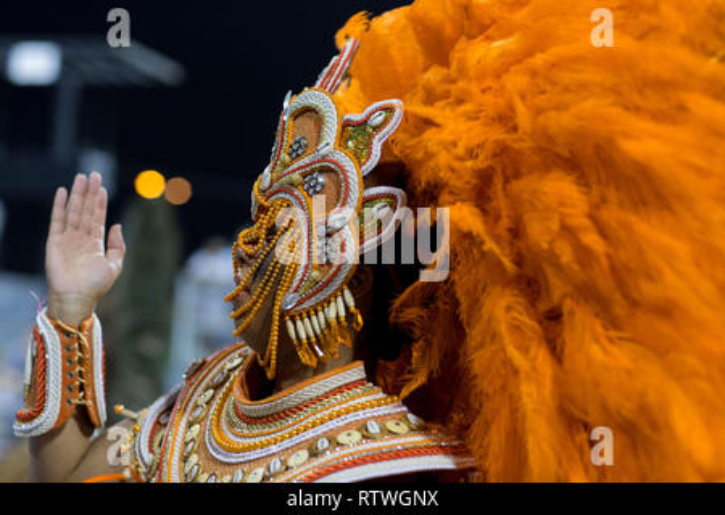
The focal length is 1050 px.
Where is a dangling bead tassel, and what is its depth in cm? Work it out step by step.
Position in the image: (342, 321)
Endpoints: (337, 295), (347, 346)
Span in pixels = sqrt((347 - 337)^2 + (346 - 295)^2) = 52 px
Actual span ≈ 5.9 cm
Distance from the camera = focal length * actual span / span in pixels = 1050 * 5.9 / 52 = 119.1 cm
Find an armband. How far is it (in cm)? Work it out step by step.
Position in the image: (62, 375)
Endpoints: (44, 433), (94, 314)
Span in pixels = sqrt((94 - 44)^2 + (433 - 314)^2) = 129 px
Actual span ≈ 16.2 cm
Distance from the camera = focal length * actual span / span in pixels = 1050 * 16.2 / 129 = 131.9 cm
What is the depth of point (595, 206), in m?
1.044
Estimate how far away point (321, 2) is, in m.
1.572
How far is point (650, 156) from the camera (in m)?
1.004
